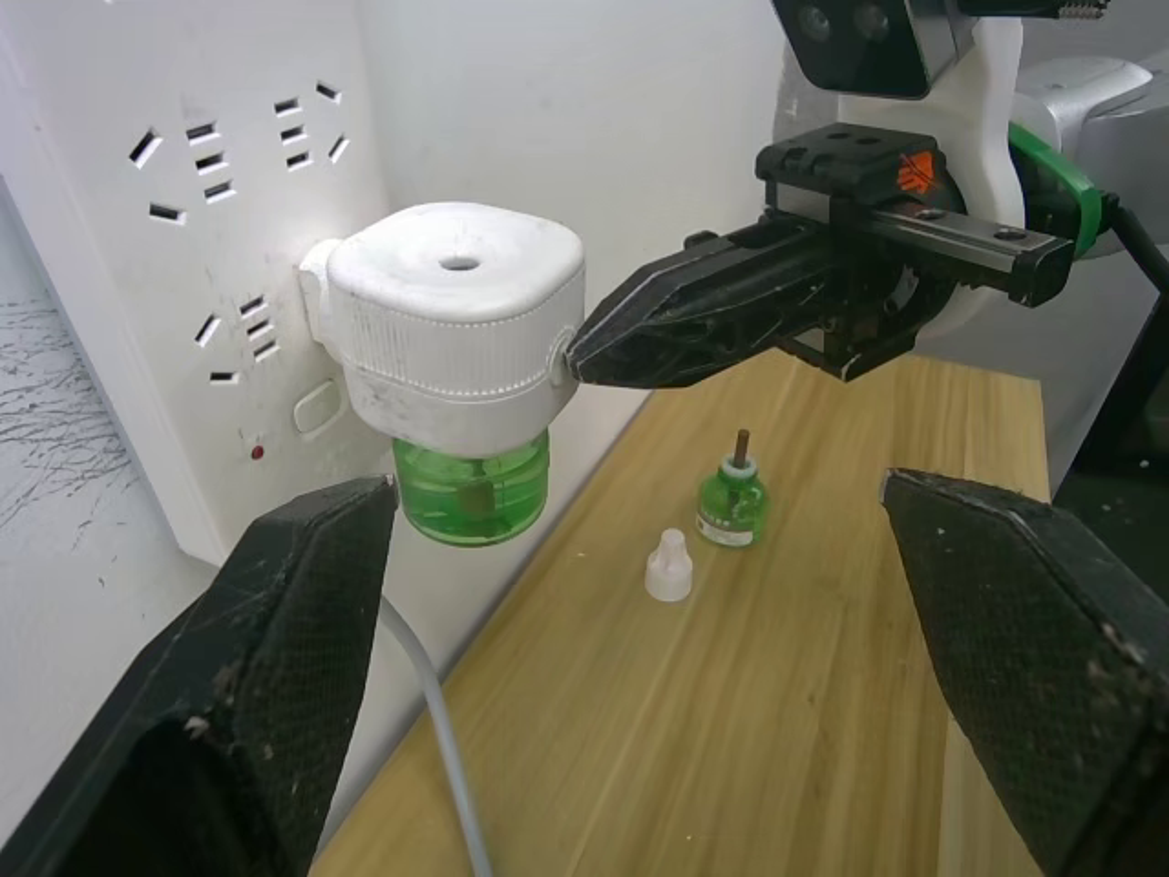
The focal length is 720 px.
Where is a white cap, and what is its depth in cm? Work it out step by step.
Position in the image: (671, 567)
Opposite edges: (668, 530), (668, 602)
Size in the image = 602 - 530 = 72 px
Actual size ≈ 4.2 cm
Depth = focal length * actual size / size in the image = 720 * 4.2 / 72 = 42.0 cm
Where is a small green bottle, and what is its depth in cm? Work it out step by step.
Position in the image: (733, 497)
Opposite edges: (702, 484), (766, 491)
Size in the image = sqrt((766 - 702)^2 + (491 - 484)^2) = 64 px
Actual size ≈ 4.0 cm
Depth = focal length * actual size / size in the image = 720 * 4.0 / 64 = 45.0 cm
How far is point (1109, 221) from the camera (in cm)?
19.8
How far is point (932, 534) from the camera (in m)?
0.088
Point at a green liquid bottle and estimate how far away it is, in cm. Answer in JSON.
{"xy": [461, 501], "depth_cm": 18.0}
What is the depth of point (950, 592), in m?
0.084
